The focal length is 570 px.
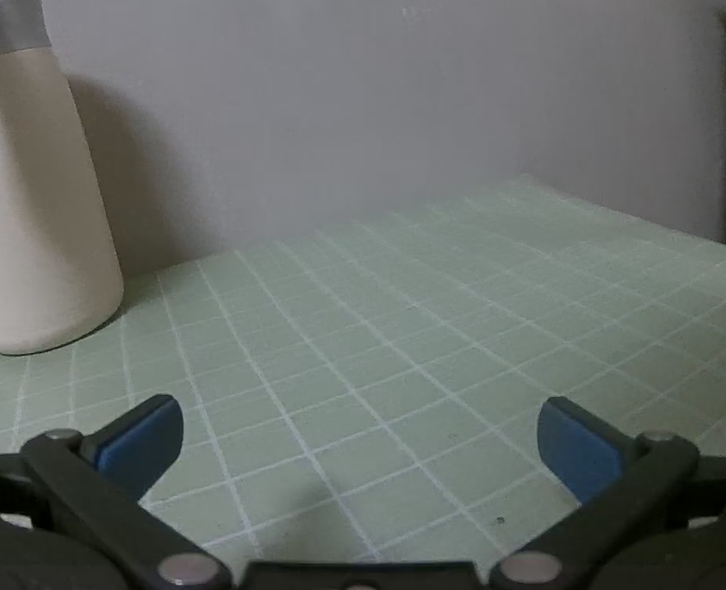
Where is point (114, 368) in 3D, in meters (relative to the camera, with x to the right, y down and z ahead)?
(-0.162, 0.049, 0.353)

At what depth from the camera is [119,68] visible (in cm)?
46.3

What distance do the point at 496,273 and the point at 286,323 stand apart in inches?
6.14

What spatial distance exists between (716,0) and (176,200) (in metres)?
0.863

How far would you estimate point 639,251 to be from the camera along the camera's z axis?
41.7 centimetres

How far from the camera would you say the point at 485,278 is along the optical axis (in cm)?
40.8

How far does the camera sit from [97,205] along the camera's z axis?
0.409 m

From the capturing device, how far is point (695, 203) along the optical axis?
2.675ft

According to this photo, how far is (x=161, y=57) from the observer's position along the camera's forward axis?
0.474 metres

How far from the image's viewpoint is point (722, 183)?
836 mm

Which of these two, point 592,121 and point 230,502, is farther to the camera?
point 592,121

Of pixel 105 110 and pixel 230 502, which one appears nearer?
pixel 230 502

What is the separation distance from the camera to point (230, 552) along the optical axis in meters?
0.202

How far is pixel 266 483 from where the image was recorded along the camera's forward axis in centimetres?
23.8

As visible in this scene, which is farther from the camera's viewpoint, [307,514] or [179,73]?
[179,73]

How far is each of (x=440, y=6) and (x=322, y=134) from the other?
19.2 centimetres

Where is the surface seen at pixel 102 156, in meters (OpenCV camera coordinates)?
(-0.237, -0.124, 0.480)

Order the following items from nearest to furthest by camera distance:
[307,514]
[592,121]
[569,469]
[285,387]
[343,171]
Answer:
[569,469] < [307,514] < [285,387] < [343,171] < [592,121]

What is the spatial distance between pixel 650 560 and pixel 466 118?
606mm

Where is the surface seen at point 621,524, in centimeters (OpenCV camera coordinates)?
(3.3, 3.0, 6.5)

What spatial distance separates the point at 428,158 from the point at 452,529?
47.0 centimetres

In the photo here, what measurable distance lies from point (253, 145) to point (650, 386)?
413 mm

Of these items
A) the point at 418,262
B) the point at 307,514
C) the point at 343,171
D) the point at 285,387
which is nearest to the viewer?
the point at 307,514
